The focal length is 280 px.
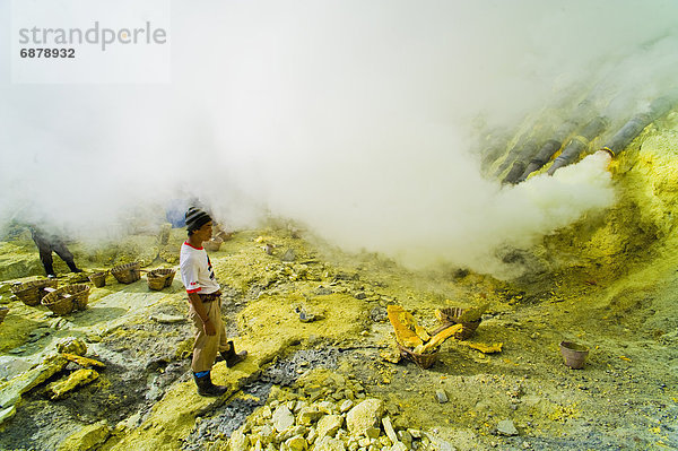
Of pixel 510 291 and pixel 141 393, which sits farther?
pixel 510 291

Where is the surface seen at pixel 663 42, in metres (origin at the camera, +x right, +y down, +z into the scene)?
(7.35, -4.14, 6.36)

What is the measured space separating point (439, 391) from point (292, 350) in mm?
1719

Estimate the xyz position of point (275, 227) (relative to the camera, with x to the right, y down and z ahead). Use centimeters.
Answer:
(-212, 8, 934)

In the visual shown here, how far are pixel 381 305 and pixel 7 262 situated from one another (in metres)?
8.21

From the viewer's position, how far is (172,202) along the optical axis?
8.90 meters

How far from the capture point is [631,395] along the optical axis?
8.91ft

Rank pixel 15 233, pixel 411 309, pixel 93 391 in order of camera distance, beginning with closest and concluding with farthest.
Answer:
pixel 93 391, pixel 411 309, pixel 15 233

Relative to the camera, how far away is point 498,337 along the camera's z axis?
153 inches

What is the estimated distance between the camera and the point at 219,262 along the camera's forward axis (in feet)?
20.5

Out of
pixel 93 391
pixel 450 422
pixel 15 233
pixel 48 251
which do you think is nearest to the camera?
pixel 450 422

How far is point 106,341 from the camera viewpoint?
3.59 metres

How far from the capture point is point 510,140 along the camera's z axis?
833cm

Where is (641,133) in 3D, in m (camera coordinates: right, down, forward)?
(5.58, -1.69, 5.19)

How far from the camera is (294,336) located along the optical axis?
373 cm

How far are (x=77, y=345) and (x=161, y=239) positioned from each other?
5.09 m

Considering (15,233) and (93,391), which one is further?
(15,233)

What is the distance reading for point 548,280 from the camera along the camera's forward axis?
521cm

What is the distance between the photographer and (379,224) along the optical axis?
275 inches

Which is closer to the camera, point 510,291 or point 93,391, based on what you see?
point 93,391

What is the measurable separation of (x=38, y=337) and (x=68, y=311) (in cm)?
53

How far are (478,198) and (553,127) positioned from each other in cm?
353

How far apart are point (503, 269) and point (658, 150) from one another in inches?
124
